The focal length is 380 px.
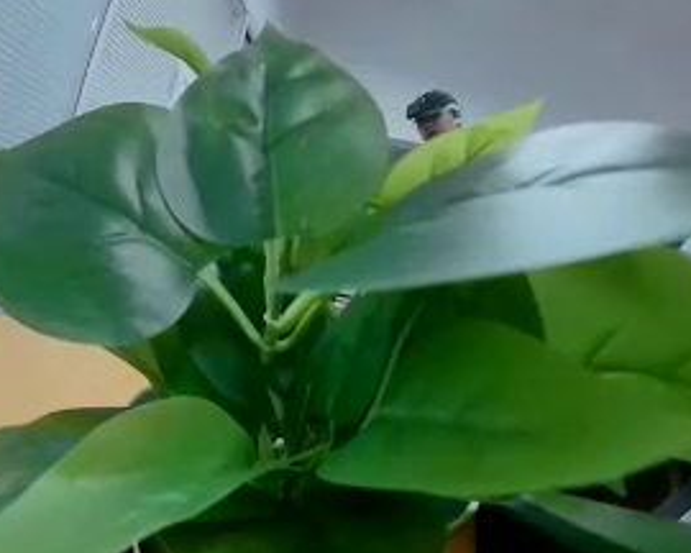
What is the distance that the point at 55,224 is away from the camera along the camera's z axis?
0.286 feet

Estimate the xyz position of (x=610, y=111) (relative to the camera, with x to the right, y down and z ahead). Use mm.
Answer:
(2428, -1538, 3104)

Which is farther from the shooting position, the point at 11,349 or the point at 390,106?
the point at 390,106

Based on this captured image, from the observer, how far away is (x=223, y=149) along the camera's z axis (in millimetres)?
100

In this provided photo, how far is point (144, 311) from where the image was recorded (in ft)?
0.31

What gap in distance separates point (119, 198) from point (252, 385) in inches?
2.45

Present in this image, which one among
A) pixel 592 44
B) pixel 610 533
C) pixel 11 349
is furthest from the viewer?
pixel 592 44

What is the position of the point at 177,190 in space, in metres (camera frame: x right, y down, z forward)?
(-0.044, -0.024, 0.097)

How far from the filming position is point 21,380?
0.930 ft

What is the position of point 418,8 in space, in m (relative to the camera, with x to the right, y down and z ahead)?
(0.623, -2.202, 2.870)

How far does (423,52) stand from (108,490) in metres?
3.70

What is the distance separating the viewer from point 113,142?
0.302 feet

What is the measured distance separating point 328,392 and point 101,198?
0.08 m

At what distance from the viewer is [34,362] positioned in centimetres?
33.5

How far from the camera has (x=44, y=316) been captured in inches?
3.34

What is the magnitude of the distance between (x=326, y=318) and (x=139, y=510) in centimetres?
6.6

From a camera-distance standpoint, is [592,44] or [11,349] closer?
[11,349]

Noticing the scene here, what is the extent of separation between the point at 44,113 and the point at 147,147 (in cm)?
118.8

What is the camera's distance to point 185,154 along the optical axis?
0.10m

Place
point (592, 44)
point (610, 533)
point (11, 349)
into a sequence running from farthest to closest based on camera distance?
1. point (592, 44)
2. point (11, 349)
3. point (610, 533)

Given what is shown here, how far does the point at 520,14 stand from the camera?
2.74 m

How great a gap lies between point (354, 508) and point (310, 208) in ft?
0.27

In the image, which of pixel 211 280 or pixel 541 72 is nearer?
pixel 211 280
